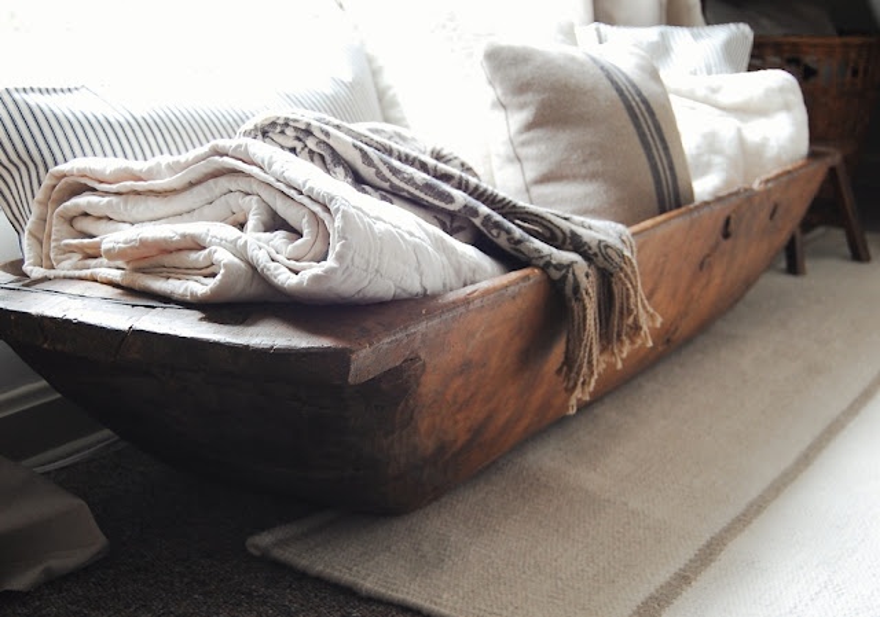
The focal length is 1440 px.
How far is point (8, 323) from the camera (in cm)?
209.4
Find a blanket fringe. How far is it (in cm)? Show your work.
Pixel: (604, 329)
Edges: (568, 412), (634, 260)
Size in the image = sqrt((634 - 568)^2 + (412 - 260)^2) = 166 px
Actual size ≈ 26.4 cm
Distance from the camera = focal length * actual size / size in the image = 1440 * 26.4 / 166 = 229.0 cm
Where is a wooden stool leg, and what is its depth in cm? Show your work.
Pixel: (849, 212)
Edges: (836, 162), (862, 260)
Size in the image = sqrt((862 - 836)^2 + (260 - 162)^2) = 101 px
Actual size ≈ 25.6 cm
Distance from the camera = focal length * actual size / size in the image = 1440 * 25.6 / 101 = 365.0 cm
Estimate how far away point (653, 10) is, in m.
3.615
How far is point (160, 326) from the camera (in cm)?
195.2
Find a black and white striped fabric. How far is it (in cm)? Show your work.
Pixel: (679, 46)
Edges: (575, 33), (751, 52)
Size in the image = sqrt((751 - 575)^2 + (52 - 33)^2) = 177 px
Actual size ≈ 41.1 cm
Distance from the camera = focal length * actual size / size in the image = 1440 * 41.1 / 177 = 334.4 cm
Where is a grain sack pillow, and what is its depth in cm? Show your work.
Pixel: (585, 132)
Edges: (483, 63), (692, 198)
Size in the image = sqrt((692 - 483)^2 + (198 - 63)^2) = 249 px
Actual size ≈ 44.3 cm
Distance from the camera = focal length * actual size / size in the image = 1440 * 44.3 / 249 = 256.2 cm
